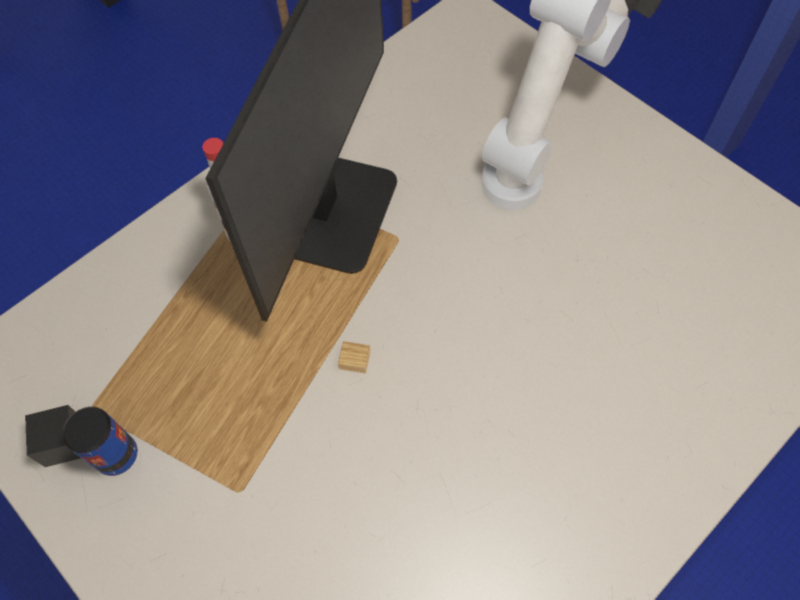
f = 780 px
Q1. Which has the larger distance to the camera, the can at (100,441) or the spot at (230,263)?
A: the can at (100,441)
B: the spot at (230,263)
A1. B

Q2. is the spot at (739,48) closer than 1 meter to the camera
A: No
B: Yes
A2. A

Q3. What depth would a depth sensor at the camera report for the block at (48,436)?
A: 4.19 meters
B: 2.17 meters
C: 1.12 meters
A3. C

Q4. Tell me how far it is between the monitor at (303,152) and the can at (100,441).
A: 0.48 meters
B: 0.23 meters
A4. A

Q5. What is the depth value of the monitor at (303,152)?
A: 0.50 meters
B: 1.10 meters
C: 0.34 meters
D: 0.74 meters
A5. B

Q6. How much distance separates the camera from the spot at (267,325)?
A: 0.66 meters
B: 0.35 meters
C: 1.26 meters
D: 0.18 meters
A6. C

